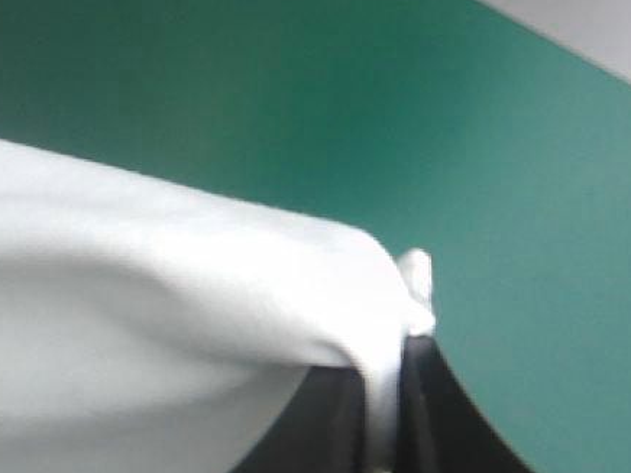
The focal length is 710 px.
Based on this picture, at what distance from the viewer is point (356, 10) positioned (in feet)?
2.202

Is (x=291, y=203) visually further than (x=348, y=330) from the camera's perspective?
Yes

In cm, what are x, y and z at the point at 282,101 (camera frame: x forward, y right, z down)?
(61.1, -2.8, -11.5)

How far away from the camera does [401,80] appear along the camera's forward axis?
24.83 inches

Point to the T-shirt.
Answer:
(97, 318)

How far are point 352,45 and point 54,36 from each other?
25.8cm

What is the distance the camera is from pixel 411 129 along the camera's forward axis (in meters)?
0.602

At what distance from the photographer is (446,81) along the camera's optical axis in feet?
2.077

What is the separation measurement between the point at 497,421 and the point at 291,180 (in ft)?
0.784

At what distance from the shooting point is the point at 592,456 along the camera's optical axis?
1.556 feet

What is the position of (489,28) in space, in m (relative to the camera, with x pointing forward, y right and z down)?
(0.671, 0.168, -0.201)

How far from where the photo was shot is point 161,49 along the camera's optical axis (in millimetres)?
633

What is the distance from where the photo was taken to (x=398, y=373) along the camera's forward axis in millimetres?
105

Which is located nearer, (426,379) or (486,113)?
(426,379)

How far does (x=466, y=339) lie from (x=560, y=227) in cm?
12.9

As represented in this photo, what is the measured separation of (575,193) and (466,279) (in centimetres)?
13.0

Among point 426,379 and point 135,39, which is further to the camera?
point 135,39

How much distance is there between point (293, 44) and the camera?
2.113 ft
